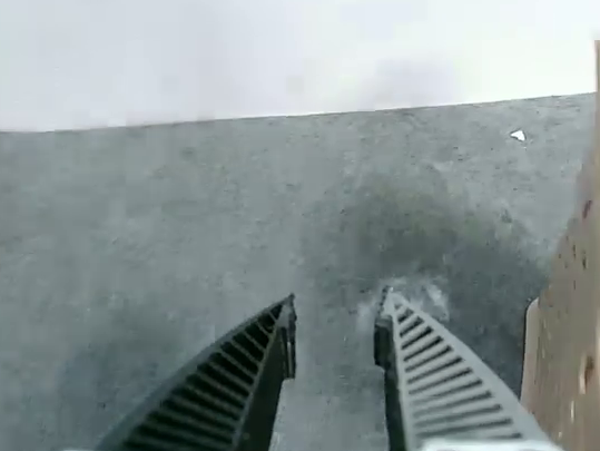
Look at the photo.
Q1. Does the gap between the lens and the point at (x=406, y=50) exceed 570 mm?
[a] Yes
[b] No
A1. b

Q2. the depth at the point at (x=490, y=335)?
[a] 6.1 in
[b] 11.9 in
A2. b

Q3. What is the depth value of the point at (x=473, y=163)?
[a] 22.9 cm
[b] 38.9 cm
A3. b

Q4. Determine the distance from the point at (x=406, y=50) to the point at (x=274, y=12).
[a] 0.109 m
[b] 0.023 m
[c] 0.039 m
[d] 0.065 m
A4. a

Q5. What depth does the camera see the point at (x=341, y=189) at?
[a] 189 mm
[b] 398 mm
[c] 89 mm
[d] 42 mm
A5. b

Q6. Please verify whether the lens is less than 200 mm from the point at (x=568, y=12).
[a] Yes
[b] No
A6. b

